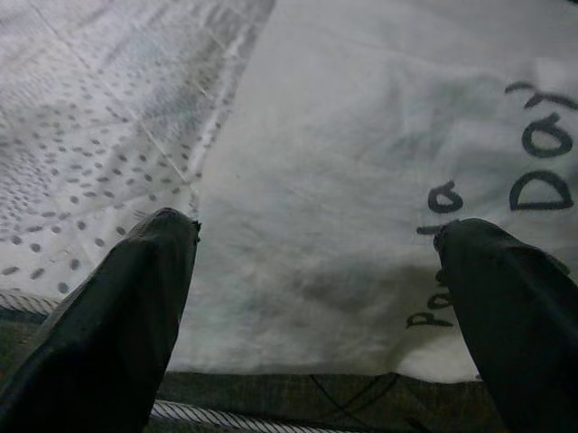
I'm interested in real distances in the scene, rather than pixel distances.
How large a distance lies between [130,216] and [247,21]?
0.467 metres

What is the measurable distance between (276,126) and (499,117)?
104 mm

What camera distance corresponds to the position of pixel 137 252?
0.071m

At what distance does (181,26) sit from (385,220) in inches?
20.40

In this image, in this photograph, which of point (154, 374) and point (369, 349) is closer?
point (154, 374)

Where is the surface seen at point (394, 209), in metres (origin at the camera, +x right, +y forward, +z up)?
(0.048, 0.168, 0.001)

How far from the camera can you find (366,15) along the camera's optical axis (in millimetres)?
231

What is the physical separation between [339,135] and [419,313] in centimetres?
9.7

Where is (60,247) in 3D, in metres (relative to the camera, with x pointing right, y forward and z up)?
(-0.157, 0.252, -0.024)

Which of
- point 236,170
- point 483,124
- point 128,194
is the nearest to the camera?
point 483,124

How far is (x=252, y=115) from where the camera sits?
0.213 m

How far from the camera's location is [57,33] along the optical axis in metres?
0.467

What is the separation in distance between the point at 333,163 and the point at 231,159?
6.0cm

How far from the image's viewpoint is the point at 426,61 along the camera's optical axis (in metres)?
0.181

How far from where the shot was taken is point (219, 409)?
0.800 ft

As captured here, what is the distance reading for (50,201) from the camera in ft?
0.909

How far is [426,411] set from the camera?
231 millimetres

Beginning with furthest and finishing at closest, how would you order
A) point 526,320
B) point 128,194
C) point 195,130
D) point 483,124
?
1. point 195,130
2. point 128,194
3. point 483,124
4. point 526,320

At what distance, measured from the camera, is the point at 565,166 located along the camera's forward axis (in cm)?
15.2

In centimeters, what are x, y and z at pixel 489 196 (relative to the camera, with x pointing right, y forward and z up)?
(8.8, 16.0, 0.7)

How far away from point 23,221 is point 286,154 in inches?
8.08

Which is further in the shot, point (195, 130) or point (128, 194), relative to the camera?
point (195, 130)

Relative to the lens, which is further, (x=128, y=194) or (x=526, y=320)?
(x=128, y=194)
